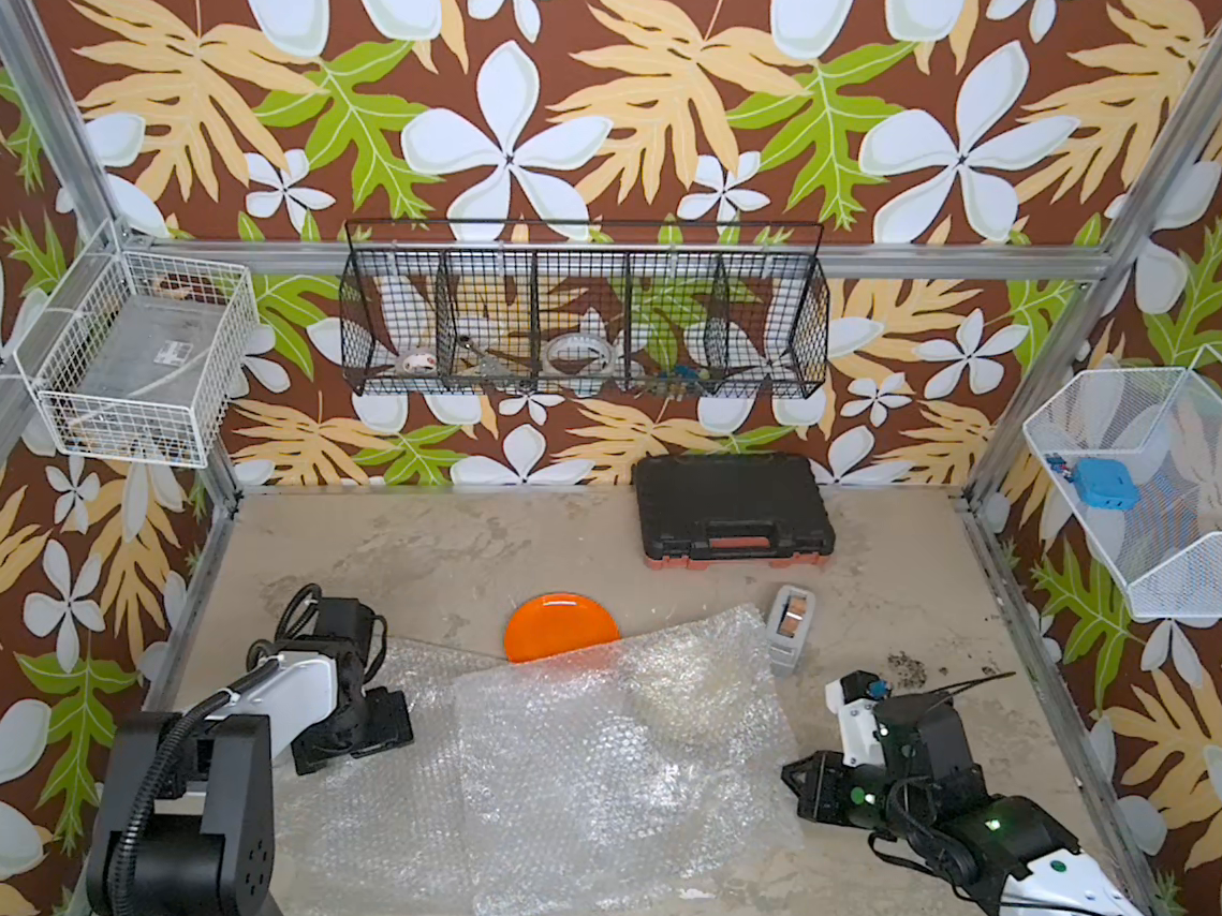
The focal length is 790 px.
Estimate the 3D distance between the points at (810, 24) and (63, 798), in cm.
112.5
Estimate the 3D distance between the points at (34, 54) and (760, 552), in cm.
99.0
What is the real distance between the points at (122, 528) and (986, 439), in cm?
122.3
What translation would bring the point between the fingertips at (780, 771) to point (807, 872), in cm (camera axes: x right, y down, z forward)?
3.8, 11.8, 2.9
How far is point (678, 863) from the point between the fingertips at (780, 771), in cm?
14.5
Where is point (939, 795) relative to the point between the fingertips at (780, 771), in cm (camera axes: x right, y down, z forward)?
6.9, -3.5, -20.8
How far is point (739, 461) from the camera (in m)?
1.200
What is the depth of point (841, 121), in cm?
84.4
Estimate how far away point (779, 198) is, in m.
0.909
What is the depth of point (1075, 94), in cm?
82.4
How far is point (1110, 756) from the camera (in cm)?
97.4
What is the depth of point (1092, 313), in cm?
99.9
